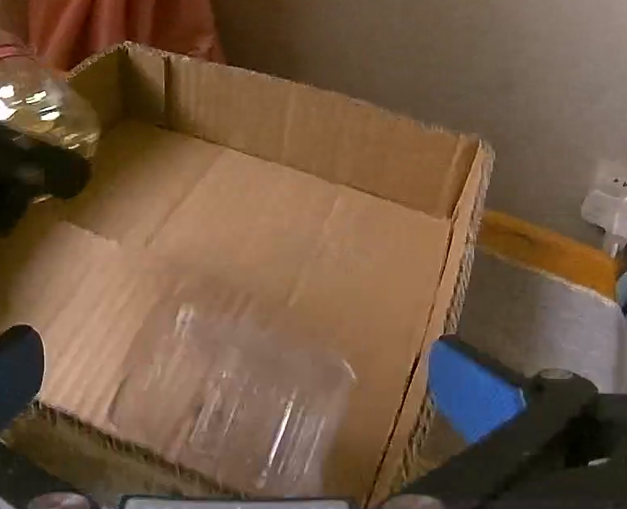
the box located at (259, 208) distance from pixel (272, 156): 4.5 centimeters.
depth at the bottle located at (10, 87): 18.3 centimeters.
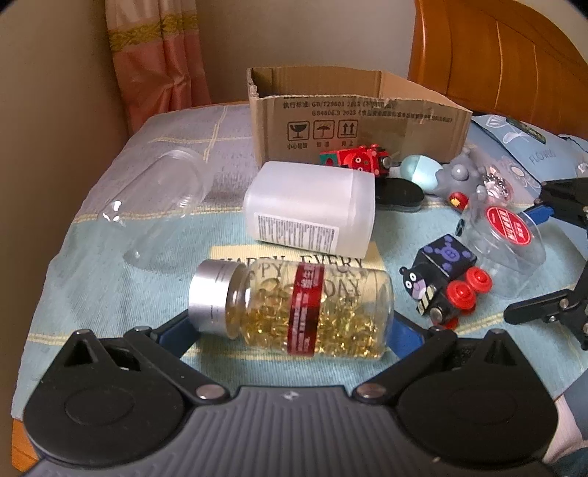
pixel (124, 111) distance from the capsule bottle located at (294, 312): 78.1 centimeters.
depth at pixel (345, 235): 16.5 centimeters.
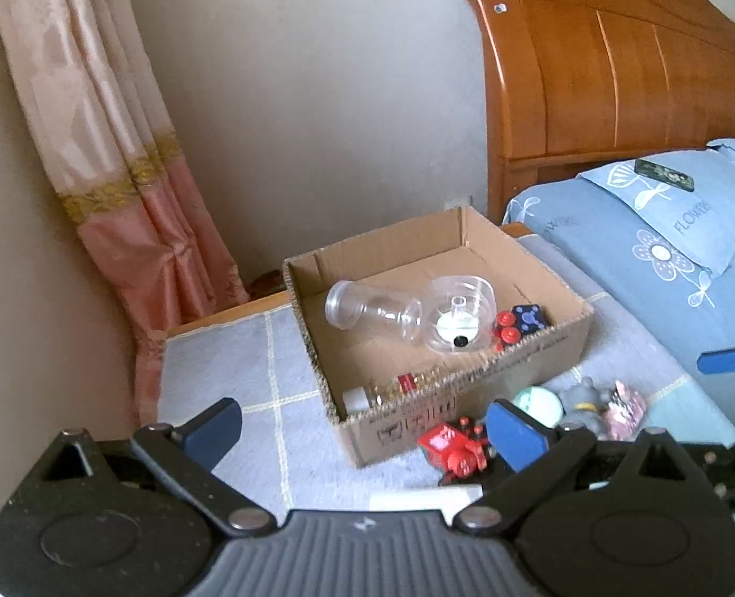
the open cardboard box located at (474, 409) distance from the pink curtain located at (121, 177): 57.7 centimeters.
depth at the open cardboard box located at (474, 409): 33.0 centimeters.
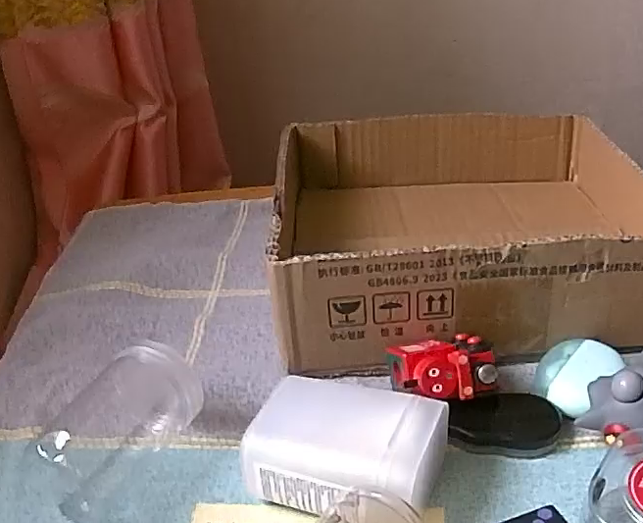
the white jar located at (339, 448) distance from the empty cardboard box located at (487, 249): 13.9 centimeters.
depth at the red toy train located at (437, 366): 36.0 centimeters.
